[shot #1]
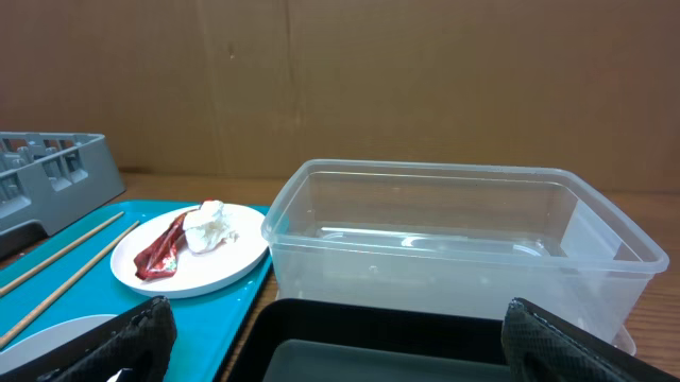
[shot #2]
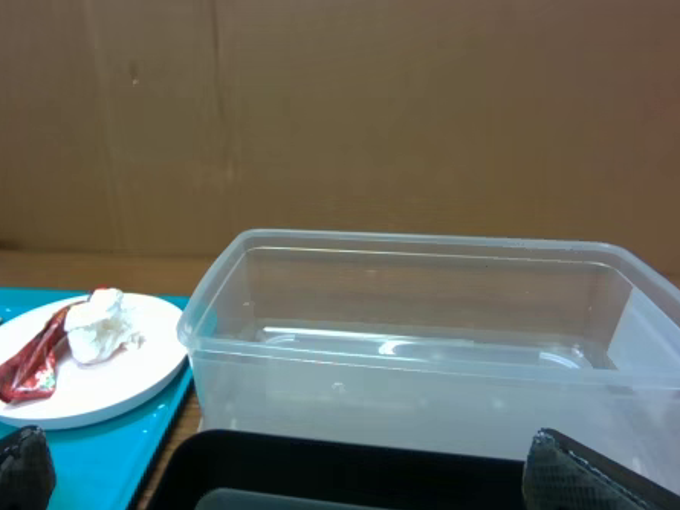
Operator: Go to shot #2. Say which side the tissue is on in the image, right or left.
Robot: left
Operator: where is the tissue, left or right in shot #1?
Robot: left
